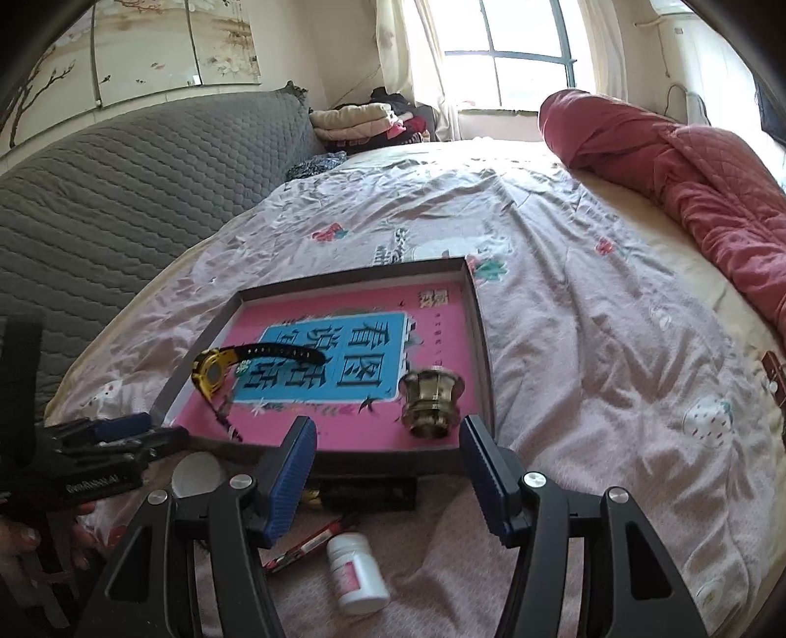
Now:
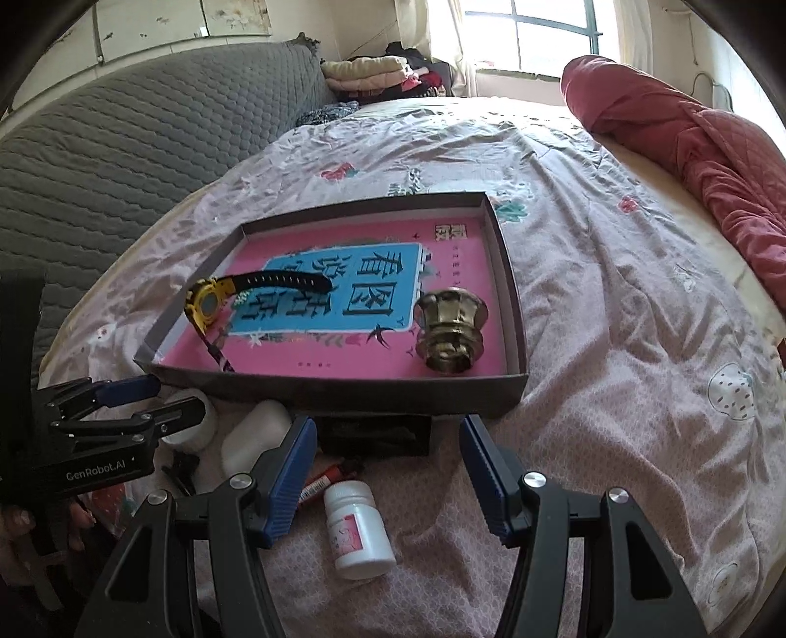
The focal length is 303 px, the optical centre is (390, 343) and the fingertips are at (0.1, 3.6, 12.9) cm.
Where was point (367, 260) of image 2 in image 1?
[357, 331]
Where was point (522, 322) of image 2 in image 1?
[494, 391]
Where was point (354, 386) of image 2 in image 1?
[348, 456]
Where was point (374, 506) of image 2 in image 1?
[371, 553]
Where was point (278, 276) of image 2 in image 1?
[276, 347]
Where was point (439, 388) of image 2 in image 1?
[421, 456]
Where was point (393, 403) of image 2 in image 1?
[382, 468]
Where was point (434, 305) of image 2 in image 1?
[416, 383]
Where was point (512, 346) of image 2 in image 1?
[486, 412]
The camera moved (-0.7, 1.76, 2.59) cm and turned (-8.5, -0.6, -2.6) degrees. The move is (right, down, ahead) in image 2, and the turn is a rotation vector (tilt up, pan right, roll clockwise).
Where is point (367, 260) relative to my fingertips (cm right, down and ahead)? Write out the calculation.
In image 1: (357, 331)
Lens distortion: too large to triangulate
Depth: about 26.4 cm
Right of the camera: about -2.0 cm
Down from the camera: about -7.5 cm
From the fingertips = (right, down, depth) - fingertips = (-2.0, -7.5, 26.4) - (0.1, 3.6, 12.9) = (-2.1, -11.1, 13.5) cm
Between the fingers? no
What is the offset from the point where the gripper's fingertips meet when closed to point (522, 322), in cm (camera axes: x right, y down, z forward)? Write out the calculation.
In image 1: (494, 391)
Lens distortion: too large to triangulate
Depth: about 14.9 cm
Right of the camera: about 7.0 cm
Down from the camera: about -1.1 cm
From the fingertips = (right, down, depth) - fingertips = (7.0, -1.1, 14.9) - (0.1, 3.6, 12.9) = (6.9, -4.7, 2.0) cm
Between the fingers? no
